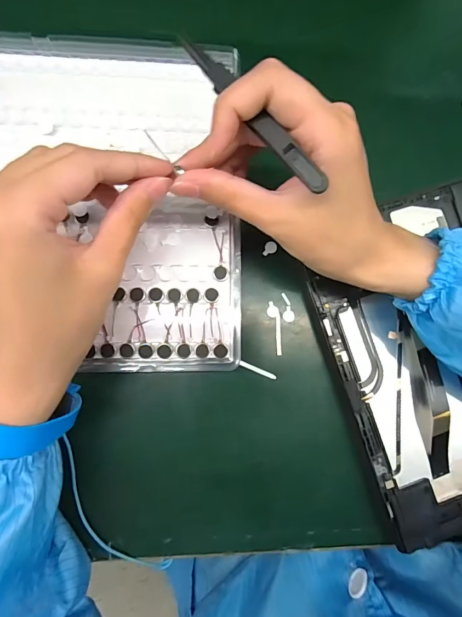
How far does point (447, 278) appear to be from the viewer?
21.2 cm

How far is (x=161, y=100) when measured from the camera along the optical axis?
25.1 cm

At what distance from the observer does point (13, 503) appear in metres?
0.185

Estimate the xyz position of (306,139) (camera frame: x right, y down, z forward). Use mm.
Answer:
(36, -79, 175)

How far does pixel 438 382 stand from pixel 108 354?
9.00 inches

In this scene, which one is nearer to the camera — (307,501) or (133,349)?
(133,349)

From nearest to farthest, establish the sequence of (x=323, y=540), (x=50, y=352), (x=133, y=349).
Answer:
1. (x=50, y=352)
2. (x=133, y=349)
3. (x=323, y=540)

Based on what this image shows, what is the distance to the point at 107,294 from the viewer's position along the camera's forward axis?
184 mm

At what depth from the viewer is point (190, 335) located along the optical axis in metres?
0.243

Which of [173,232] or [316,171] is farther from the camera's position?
[173,232]

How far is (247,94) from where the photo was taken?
0.546ft

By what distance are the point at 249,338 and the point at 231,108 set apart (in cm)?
15.5

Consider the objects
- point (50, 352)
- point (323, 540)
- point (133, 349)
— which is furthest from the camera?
point (323, 540)

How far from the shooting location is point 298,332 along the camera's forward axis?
0.281 m

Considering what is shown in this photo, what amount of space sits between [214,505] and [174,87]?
291 millimetres

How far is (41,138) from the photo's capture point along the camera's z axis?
0.245 metres

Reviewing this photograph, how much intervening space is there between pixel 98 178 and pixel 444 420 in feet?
0.875

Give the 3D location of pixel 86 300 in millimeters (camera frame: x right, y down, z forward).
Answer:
(-67, -3, 175)

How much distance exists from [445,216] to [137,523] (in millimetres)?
323

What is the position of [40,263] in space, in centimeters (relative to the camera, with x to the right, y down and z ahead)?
(-7.9, -1.8, 15.7)

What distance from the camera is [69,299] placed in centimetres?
16.9

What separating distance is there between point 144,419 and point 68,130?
0.205 metres

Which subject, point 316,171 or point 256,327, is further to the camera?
point 256,327
